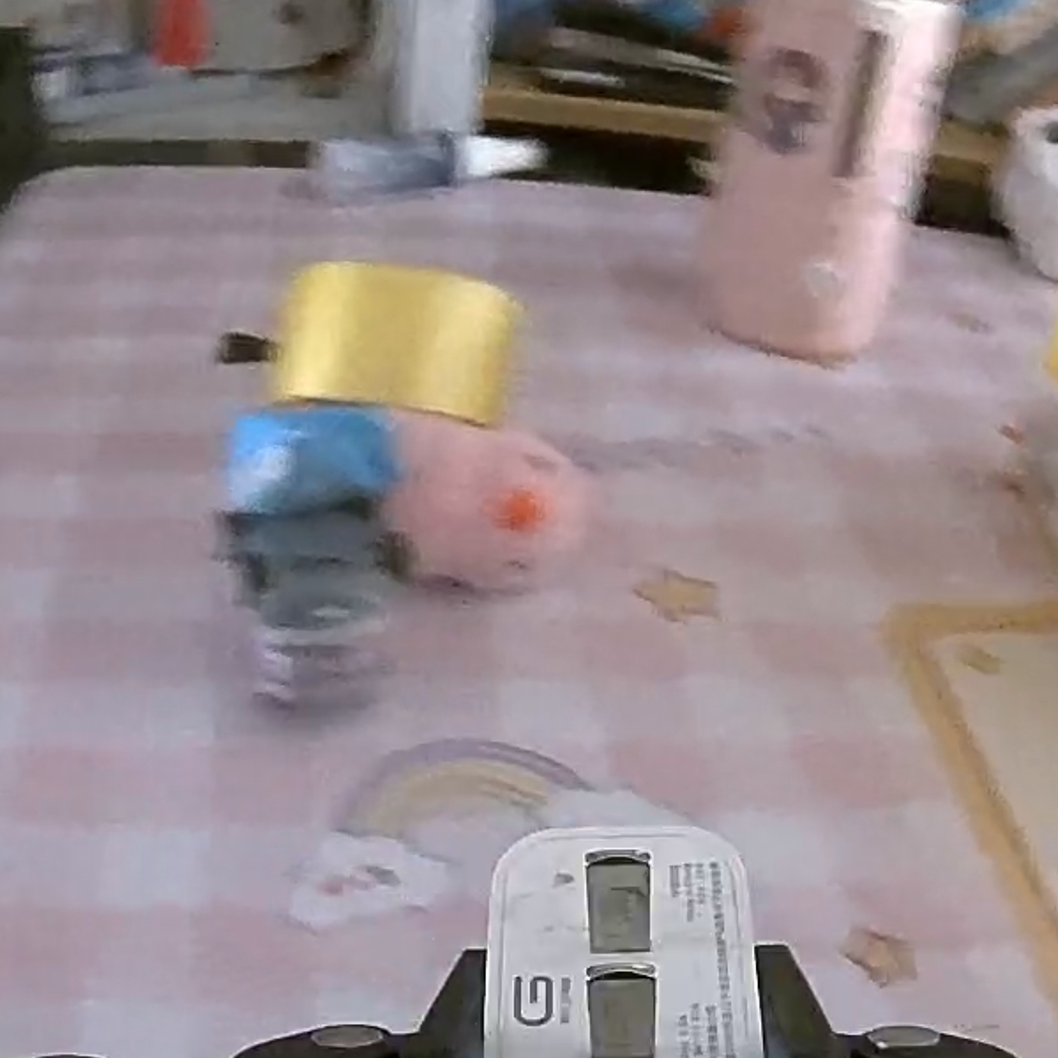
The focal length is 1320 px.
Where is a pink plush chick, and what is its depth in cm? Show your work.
Location: (490, 506)
Edge pixels: (395, 490), (585, 524)
Size in pixels = sqrt((585 - 395)**2 + (524 - 490)**2) = 193 px
Real size ~ 5.7 cm
Distance from the camera = focal length * real size / size in pixels = 1320 * 5.7 / 193 = 39.0 cm
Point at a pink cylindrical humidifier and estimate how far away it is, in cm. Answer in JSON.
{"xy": [843, 52], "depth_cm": 47.1}
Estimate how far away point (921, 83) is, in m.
0.489
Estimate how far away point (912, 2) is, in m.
0.462
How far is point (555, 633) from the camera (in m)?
0.390
